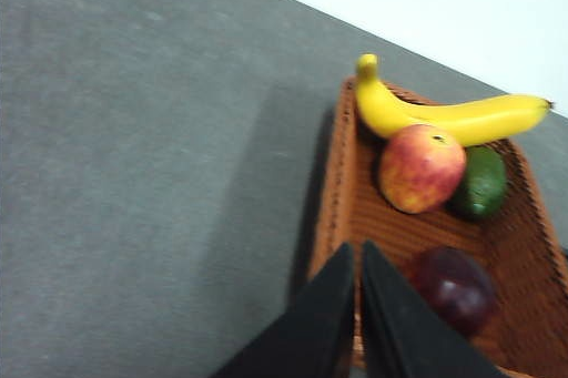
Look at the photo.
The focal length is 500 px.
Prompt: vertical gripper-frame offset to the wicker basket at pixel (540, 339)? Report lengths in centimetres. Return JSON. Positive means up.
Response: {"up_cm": -18.2}

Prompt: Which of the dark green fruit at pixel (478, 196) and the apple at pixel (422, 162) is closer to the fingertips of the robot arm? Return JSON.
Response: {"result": "apple"}

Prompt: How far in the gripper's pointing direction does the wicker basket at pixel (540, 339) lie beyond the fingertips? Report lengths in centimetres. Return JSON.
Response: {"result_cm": 17.2}

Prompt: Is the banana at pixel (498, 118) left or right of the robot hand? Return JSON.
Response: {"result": "right"}

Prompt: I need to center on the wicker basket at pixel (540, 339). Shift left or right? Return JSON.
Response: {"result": "right"}

